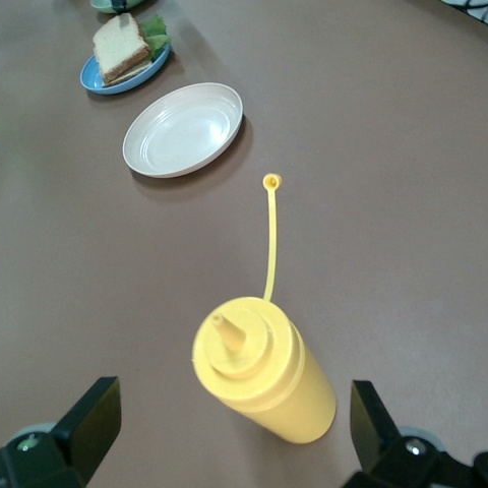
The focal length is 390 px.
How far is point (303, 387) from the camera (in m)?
0.236
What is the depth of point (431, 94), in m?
0.518
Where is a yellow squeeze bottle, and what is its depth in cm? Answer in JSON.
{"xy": [254, 361], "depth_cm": 20.5}
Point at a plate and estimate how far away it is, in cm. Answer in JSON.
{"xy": [179, 134], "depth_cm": 61.6}
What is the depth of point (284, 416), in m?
0.242
